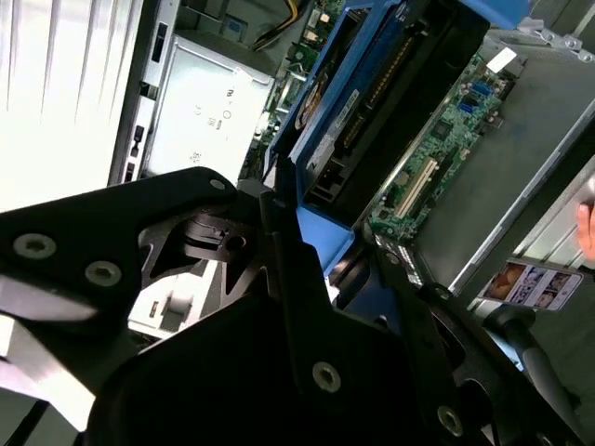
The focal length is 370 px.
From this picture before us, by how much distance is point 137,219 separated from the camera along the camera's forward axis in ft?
0.27

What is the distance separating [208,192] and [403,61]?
0.237 feet

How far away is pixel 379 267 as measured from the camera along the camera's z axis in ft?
0.39

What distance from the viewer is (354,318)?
0.09 metres

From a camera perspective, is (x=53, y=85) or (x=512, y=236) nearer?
(x=512, y=236)

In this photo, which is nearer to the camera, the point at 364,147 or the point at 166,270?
the point at 166,270

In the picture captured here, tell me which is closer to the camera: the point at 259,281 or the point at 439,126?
the point at 259,281

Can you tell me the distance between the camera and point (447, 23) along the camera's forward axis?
107 millimetres

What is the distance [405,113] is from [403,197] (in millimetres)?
375

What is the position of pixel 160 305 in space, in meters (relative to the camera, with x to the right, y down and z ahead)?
(-0.220, 0.137, 0.595)

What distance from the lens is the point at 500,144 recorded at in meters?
0.41

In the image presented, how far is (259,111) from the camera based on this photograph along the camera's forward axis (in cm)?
29.6

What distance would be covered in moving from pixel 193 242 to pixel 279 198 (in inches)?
1.24

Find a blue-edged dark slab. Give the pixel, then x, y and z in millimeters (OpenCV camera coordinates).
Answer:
(372, 102), at (25, -39, 120)

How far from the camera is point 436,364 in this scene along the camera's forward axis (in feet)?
0.27

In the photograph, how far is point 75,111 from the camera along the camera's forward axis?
450mm

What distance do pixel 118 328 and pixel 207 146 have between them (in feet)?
0.85

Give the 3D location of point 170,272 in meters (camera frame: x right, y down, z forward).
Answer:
(-0.035, 0.015, 0.104)
